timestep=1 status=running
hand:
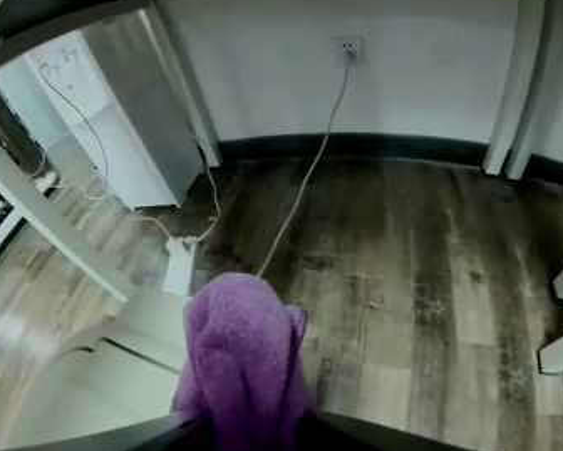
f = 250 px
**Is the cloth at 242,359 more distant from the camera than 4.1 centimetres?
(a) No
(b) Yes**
(b)

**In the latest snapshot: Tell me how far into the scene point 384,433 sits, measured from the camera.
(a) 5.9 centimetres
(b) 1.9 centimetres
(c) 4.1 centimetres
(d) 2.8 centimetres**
(a)

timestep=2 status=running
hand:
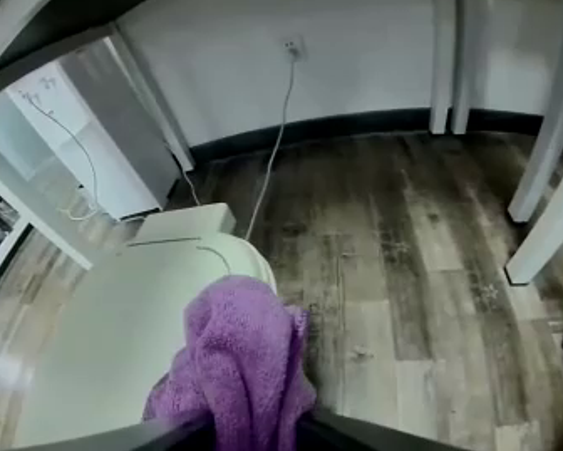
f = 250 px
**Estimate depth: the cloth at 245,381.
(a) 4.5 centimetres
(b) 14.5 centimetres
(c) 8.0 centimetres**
(c)

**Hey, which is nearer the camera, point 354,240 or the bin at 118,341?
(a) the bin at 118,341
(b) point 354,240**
(a)

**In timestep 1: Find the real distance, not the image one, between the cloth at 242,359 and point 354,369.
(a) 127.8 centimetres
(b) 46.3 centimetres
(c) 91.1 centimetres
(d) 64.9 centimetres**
(b)

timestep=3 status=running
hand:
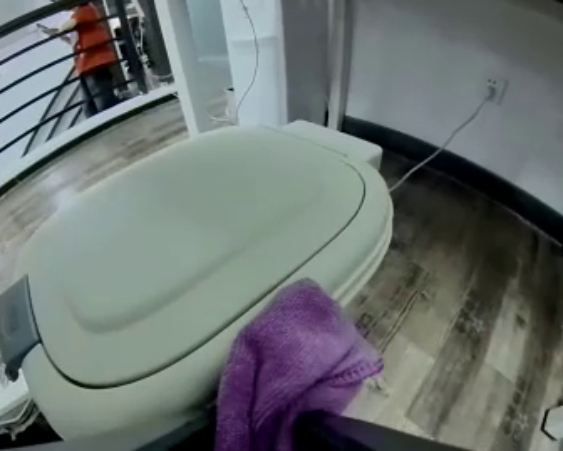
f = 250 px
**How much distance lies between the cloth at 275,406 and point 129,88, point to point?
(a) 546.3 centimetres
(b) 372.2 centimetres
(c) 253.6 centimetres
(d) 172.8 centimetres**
(c)

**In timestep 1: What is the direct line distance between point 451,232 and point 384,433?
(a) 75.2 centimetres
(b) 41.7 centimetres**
(a)

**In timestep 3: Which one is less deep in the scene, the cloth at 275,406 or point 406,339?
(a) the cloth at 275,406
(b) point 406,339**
(a)

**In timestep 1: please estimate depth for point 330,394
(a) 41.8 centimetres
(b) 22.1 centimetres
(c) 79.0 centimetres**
(a)

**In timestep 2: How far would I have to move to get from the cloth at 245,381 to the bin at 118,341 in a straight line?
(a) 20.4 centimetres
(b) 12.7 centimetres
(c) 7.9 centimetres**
(b)

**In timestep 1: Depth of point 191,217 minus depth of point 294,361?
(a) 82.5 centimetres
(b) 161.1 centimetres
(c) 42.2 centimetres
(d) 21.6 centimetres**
(a)

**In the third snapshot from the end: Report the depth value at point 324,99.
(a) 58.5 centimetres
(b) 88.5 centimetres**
(b)

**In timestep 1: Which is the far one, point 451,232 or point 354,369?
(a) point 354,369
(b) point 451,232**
(b)

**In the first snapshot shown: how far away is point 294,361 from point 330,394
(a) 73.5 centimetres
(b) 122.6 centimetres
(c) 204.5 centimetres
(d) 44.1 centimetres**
(d)

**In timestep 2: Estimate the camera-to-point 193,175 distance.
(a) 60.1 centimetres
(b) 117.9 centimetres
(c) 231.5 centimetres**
(b)

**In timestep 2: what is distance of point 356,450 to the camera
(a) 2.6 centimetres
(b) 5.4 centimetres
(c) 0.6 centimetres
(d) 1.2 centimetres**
(b)

